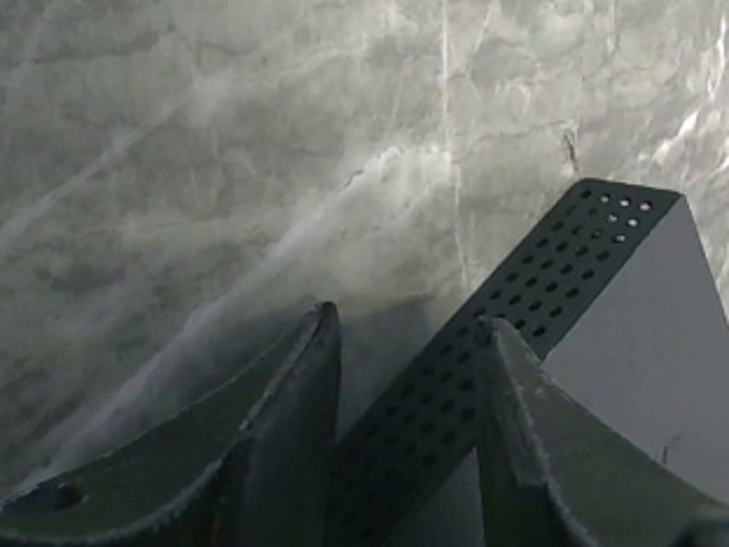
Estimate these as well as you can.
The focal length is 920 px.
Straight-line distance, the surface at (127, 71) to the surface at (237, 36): 0.7 in.
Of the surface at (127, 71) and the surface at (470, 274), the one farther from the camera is the surface at (470, 274).
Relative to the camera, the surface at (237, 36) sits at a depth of 5.3 in.
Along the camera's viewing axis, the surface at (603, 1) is 7.2 in out.
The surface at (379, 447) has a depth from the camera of 6.2 in.
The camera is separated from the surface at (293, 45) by 5.6 in.
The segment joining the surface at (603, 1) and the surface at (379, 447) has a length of 4.0 in.
